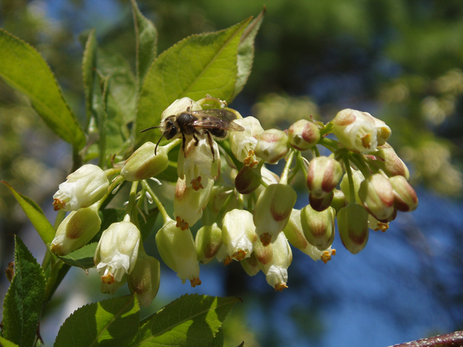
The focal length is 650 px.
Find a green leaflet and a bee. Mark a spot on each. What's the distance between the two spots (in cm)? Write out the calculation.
Green leaflet: at (189, 74), depth ≈ 8.1 cm
Bee: at (198, 126), depth ≈ 7.5 cm
Offset across the image ≈ 0.7 cm
Depth offset = 8.1 - 7.5 = 0.6 cm
Total distance = √(offset across the image² + depth offset²) = √(0.7² + 0.6²) = 0.9 cm
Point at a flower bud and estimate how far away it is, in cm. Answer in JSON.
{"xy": [116, 254], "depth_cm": 7.0}
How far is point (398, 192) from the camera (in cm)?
6.7
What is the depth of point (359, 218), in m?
0.070
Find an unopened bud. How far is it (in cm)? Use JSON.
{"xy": [273, 211], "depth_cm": 7.1}
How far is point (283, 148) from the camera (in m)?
0.068
